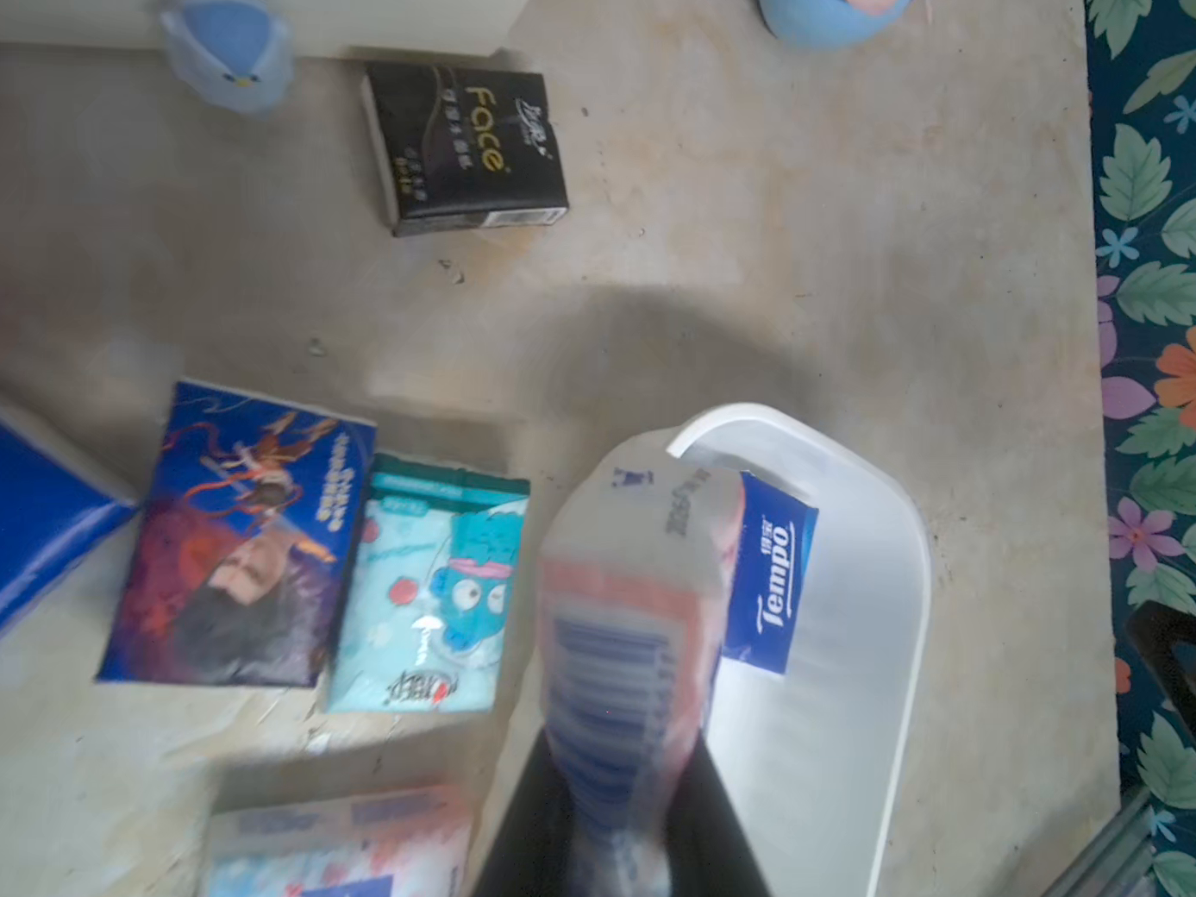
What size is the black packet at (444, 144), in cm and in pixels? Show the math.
Real span ≈ 6.2 cm
Edges: (376, 150), (555, 136)
Span in pixels = √((555 - 376)² + (150 - 136)²) = 180 px
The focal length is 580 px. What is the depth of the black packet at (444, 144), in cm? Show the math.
Depth = focal length · real span / span in pixels = 580 · 6.2 / 180 = 20.0 cm
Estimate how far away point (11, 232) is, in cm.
15.5
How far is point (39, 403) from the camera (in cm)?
15.7
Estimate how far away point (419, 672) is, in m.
0.180
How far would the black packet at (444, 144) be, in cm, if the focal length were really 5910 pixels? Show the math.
Depth = focal length · real span / span in pixels = 5910 · 6.2 / 180 = 203.6 cm
